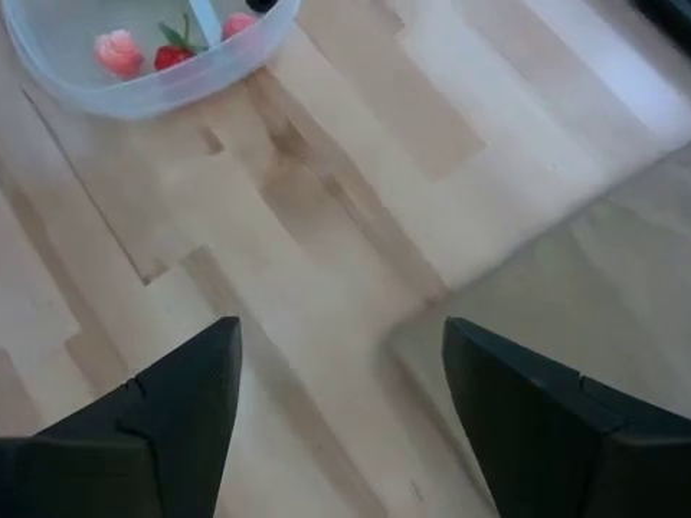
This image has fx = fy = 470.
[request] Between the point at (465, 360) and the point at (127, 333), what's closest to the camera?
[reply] The point at (465, 360)
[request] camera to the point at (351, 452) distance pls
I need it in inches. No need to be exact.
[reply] ~10 inches
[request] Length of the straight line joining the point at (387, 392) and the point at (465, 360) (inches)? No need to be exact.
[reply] ~7 inches
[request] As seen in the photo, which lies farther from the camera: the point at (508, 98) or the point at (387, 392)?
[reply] The point at (508, 98)
